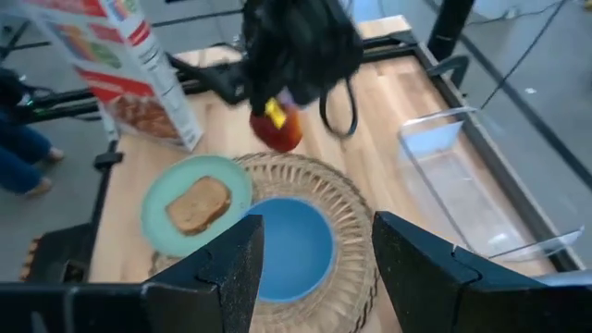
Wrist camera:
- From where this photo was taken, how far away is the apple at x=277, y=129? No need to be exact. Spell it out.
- Four hundred thirty-one millimetres.
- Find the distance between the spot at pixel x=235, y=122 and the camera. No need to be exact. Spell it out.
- Six hundred sixty-seven millimetres.
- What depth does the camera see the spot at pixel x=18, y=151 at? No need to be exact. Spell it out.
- One thousand six hundred three millimetres.
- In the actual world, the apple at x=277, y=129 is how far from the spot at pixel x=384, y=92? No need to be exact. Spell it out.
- Three hundred sixty millimetres.
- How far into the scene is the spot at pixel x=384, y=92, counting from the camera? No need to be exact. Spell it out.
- Six hundred eighty-two millimetres.
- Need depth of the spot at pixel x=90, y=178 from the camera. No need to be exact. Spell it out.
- One thousand seven hundred thirty-two millimetres.
